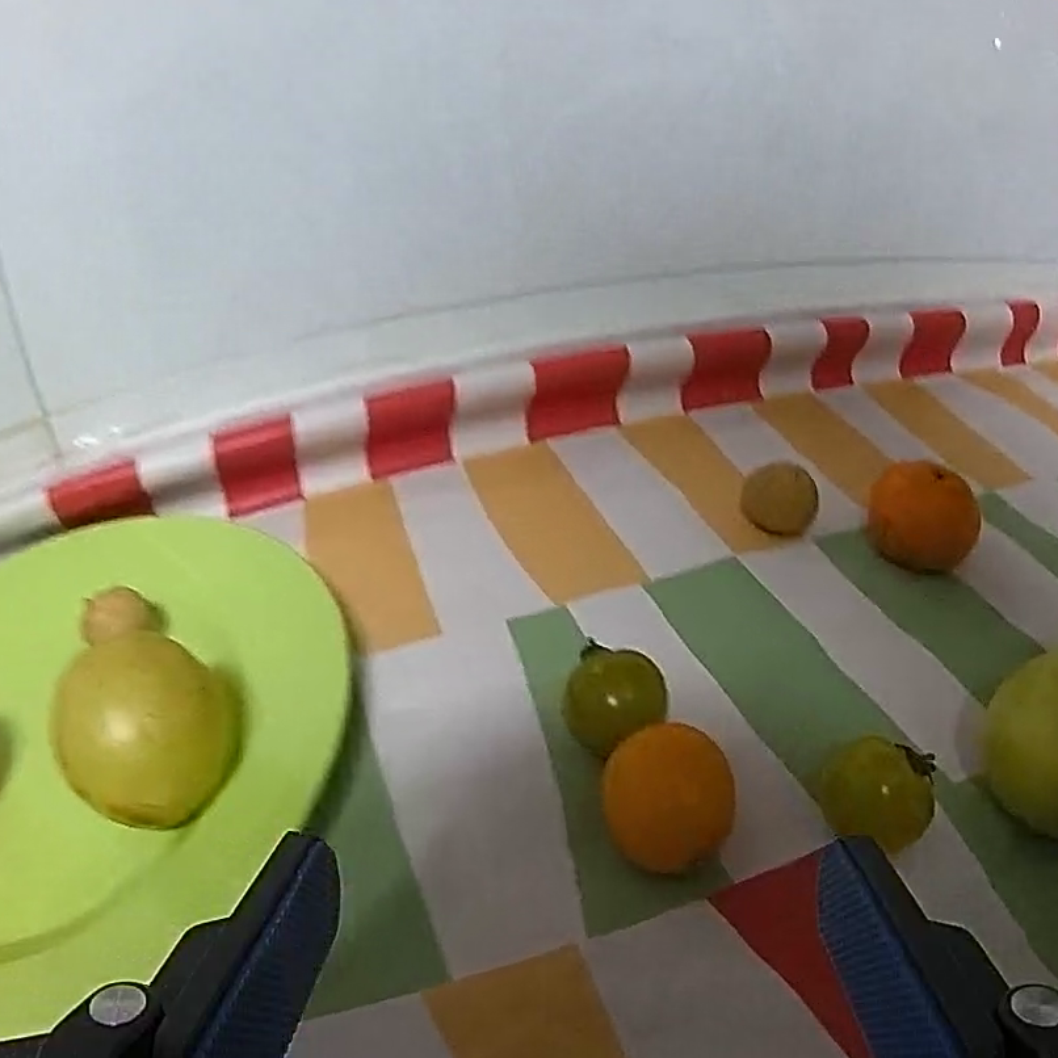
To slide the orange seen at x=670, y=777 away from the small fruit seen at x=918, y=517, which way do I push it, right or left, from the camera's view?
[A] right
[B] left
[B]
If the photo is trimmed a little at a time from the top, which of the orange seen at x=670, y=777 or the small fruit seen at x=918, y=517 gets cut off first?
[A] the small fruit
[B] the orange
[A]
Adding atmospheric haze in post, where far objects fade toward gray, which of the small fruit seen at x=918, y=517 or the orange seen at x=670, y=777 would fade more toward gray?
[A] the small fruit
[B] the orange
[A]
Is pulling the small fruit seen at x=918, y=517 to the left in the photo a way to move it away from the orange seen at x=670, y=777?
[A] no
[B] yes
[A]
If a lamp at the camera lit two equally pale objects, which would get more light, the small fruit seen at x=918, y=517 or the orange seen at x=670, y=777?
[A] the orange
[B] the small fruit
[A]
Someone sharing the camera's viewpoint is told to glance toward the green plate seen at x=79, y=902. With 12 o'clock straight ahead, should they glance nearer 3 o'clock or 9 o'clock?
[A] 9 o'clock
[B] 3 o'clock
[A]
